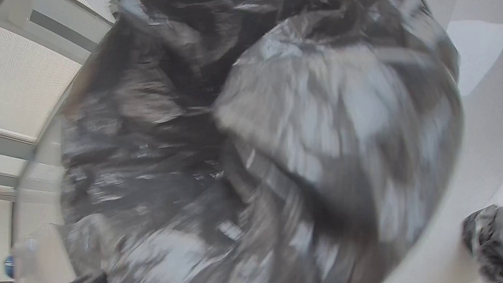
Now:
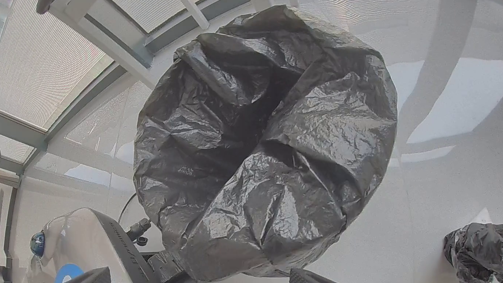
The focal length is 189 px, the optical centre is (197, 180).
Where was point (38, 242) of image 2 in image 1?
[9, 265]
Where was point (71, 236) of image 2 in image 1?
[39, 254]
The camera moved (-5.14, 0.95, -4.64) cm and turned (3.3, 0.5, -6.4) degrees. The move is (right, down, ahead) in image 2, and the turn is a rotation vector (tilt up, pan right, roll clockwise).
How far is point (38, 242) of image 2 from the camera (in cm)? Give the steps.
Same point in image 1: (9, 265)
Lens distortion: too large to triangulate
Depth ≈ 25.9 cm
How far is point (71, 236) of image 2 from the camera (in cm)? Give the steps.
Same point in image 1: (39, 254)
Lens distortion: too large to triangulate
Depth ≈ 25.0 cm
